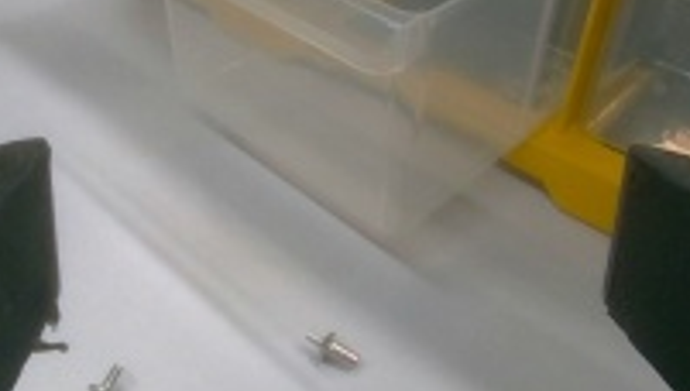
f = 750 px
I wonder if the spot at pixel (482, 306) is further away from the camera than the spot at pixel (447, 73).
(a) No
(b) Yes
b
how much farther is the spot at pixel (149, 132) compared to the spot at pixel (135, 238)
(a) 7.8 cm
(b) 2.8 cm
(c) 4.6 cm
c
Compute the norm of the vector from the spot at pixel (149, 132) to the spot at pixel (447, 73).
(a) 15.2 cm
(b) 31.3 cm
(c) 7.3 cm
a
What's the z-distance of the spot at pixel (485, 97) from the camera?
(a) 22.7 cm
(b) 235.6 cm
(c) 107.9 cm
(d) 49.5 cm
a
Is the spot at pixel (39, 36) less than 71 cm from the camera?
(a) No
(b) Yes
b
Is distance camera to the spot at pixel (221, 156) smaller than 50 cm?
(a) No
(b) Yes
b
How distant is the spot at pixel (221, 156) from the spot at pixel (135, 238)?
(a) 8.7 cm
(b) 5.4 cm
b
